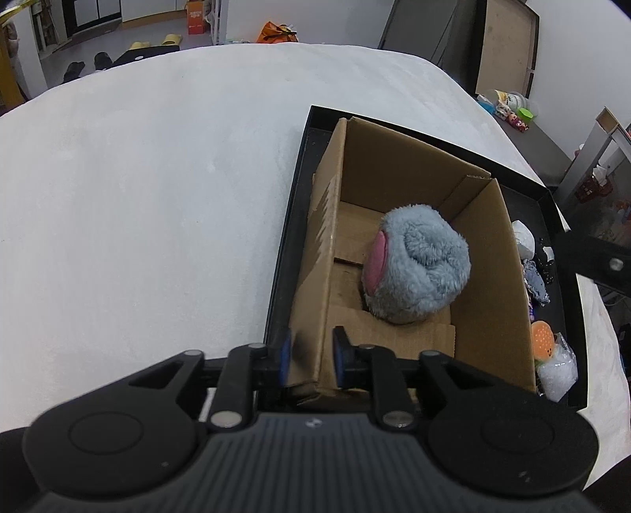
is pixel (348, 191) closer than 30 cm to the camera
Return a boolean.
true
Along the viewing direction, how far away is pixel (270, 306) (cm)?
Its depth is about 21.1 cm.
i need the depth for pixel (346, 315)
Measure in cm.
21.7 cm, roughly.
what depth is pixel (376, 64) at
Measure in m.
0.492 m.
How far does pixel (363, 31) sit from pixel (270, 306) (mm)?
Looks like 1690 mm.
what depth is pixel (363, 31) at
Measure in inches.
That's 48.5 in.
